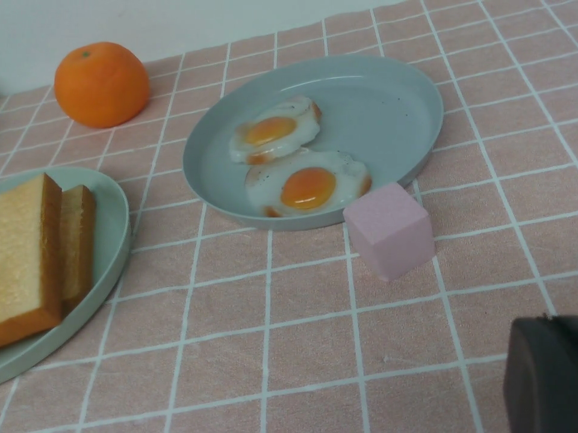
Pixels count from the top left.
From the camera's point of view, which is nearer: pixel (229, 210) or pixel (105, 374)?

pixel (105, 374)

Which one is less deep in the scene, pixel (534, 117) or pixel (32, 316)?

pixel (32, 316)

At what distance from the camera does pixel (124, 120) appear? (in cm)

around 49.4 cm

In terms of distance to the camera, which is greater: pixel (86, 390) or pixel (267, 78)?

pixel (267, 78)

